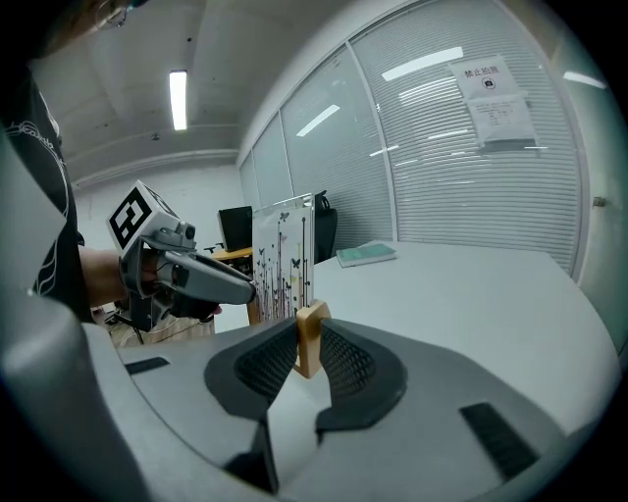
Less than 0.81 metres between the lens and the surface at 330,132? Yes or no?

No

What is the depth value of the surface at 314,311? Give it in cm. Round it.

About 11 centimetres

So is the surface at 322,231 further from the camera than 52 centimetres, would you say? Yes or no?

Yes

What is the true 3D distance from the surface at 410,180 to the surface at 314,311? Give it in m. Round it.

About 0.95 metres

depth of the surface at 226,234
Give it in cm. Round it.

About 157 centimetres

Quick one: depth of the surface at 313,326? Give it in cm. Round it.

About 11 centimetres

